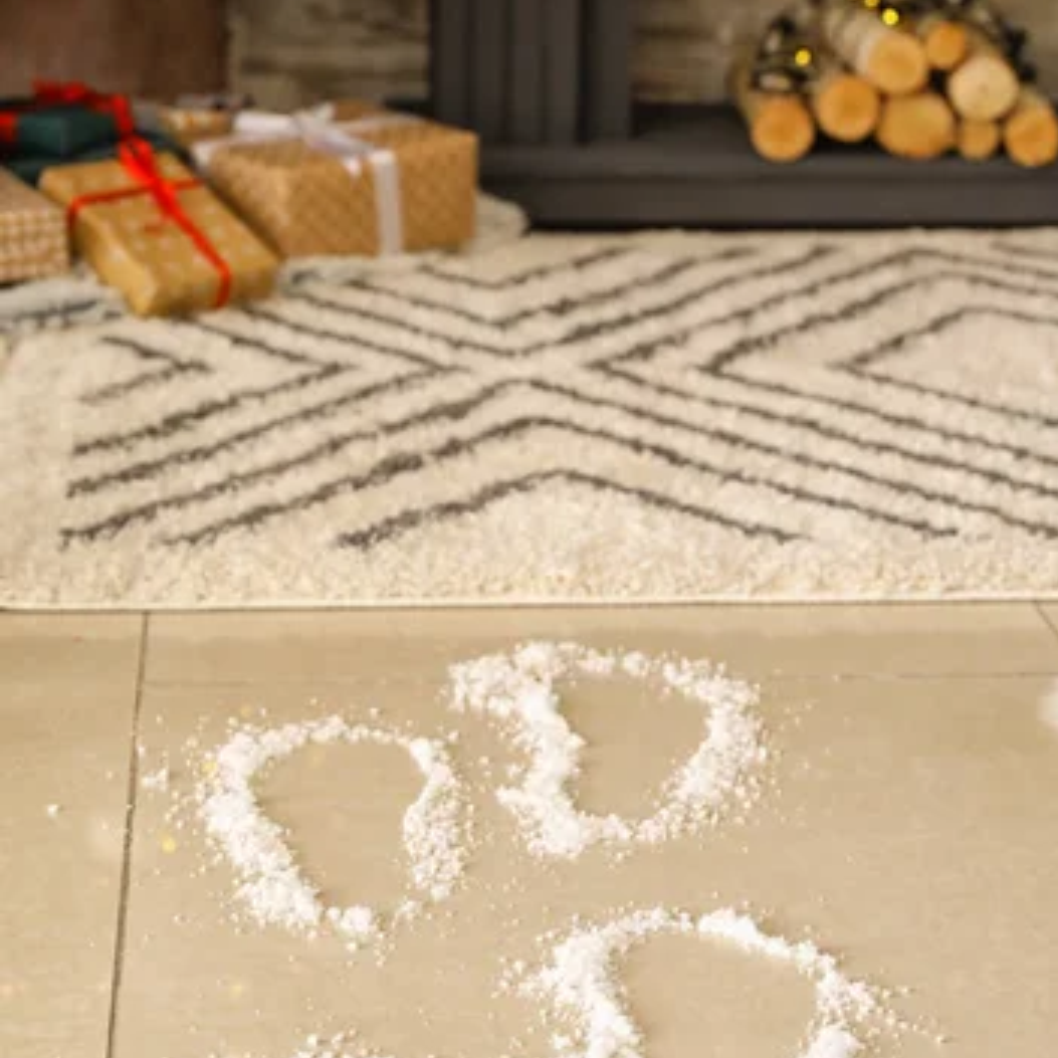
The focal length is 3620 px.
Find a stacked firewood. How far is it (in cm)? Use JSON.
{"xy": [896, 73], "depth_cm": 431.4}
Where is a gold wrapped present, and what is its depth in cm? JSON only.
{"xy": [348, 182], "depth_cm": 401.1}
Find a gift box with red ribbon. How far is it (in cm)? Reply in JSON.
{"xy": [161, 233], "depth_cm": 389.1}
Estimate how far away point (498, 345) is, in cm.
376.9
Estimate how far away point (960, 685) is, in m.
3.04
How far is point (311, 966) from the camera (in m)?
2.65
